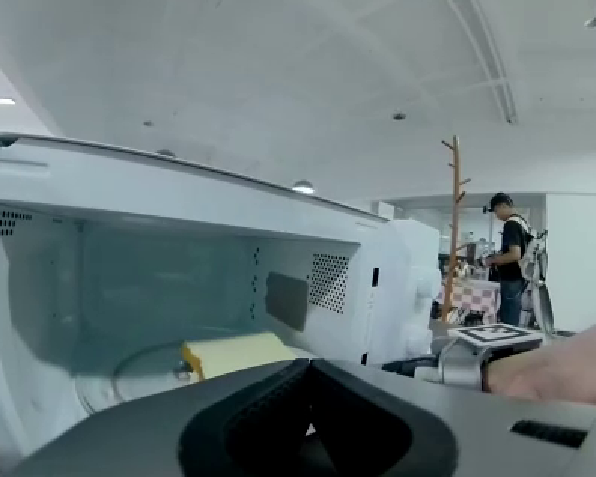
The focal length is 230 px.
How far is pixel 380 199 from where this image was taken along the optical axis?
4746mm

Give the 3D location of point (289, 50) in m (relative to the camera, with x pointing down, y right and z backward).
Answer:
(-2.442, -0.122, -2.511)

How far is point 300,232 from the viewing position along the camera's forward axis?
184 millimetres

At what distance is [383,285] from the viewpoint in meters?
0.25

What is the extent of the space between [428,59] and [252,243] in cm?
356.0

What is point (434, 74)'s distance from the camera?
2.56 meters

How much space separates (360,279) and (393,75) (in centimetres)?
371.3

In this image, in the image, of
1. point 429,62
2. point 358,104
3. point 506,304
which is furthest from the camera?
point 358,104

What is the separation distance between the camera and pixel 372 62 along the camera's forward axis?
2.59 m

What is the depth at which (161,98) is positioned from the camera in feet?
10.31

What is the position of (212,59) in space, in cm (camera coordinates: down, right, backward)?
(-243.3, -115.1, -257.7)

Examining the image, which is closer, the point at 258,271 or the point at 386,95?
the point at 258,271

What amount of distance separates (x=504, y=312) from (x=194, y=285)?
7.571 feet

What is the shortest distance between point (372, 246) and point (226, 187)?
16.6 centimetres

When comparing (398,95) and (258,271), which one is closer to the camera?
(258,271)

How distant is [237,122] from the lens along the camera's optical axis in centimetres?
402.8

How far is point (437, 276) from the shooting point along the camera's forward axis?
0.866 ft

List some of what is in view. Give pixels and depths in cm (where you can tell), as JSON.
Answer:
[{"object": "person", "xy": [510, 256]}, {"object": "wooden coat stand", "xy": [455, 220], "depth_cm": 115.1}, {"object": "glass turntable", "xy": [128, 379]}]
